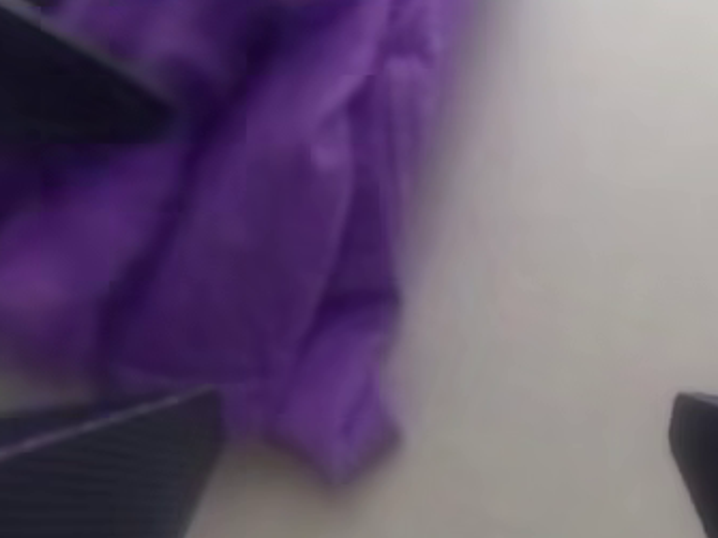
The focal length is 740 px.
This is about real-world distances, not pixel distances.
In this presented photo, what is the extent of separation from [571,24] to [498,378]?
0.110 meters

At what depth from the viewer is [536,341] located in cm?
20.1

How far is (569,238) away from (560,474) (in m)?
0.067

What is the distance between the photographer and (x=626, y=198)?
19.7cm

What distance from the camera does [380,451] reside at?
216 millimetres

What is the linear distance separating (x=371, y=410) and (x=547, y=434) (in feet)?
0.165

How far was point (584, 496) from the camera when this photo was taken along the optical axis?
0.188 metres

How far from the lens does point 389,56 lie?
6.54 inches

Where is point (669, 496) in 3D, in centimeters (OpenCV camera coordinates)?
(8.1, 6.2, 17.8)

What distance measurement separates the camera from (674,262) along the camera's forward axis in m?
0.188

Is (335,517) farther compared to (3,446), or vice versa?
(335,517)

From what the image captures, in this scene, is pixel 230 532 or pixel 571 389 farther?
pixel 230 532

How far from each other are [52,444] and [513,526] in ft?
0.511

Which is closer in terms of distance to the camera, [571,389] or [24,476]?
[24,476]

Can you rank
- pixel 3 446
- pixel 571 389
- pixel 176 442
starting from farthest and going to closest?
pixel 571 389, pixel 176 442, pixel 3 446

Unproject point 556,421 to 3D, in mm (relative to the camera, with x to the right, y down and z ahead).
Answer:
(53, 43, 195)

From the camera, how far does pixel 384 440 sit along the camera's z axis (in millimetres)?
214

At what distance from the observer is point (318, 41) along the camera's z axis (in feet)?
0.540

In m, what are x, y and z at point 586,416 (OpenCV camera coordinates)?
(0.061, 0.041, 0.192)

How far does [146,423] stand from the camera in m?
0.088

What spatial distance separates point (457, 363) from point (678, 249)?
0.231 ft

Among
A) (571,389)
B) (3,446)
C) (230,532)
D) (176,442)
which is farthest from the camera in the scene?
(230,532)
